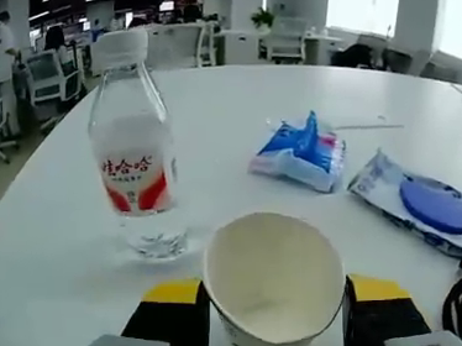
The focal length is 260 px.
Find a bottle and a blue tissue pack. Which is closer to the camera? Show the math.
Bottle: pixel (131, 136), depth ≈ 13.4 cm
Blue tissue pack: pixel (300, 163), depth ≈ 28.6 cm
Compare the depths: 13.4 < 28.6
Closer to the camera: bottle
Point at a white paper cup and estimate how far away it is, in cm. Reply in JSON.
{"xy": [273, 272], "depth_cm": 13.0}
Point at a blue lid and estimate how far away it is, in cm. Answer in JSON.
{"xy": [435, 204], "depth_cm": 26.1}
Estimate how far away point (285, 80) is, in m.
0.74
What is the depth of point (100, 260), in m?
0.19
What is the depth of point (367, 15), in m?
3.09
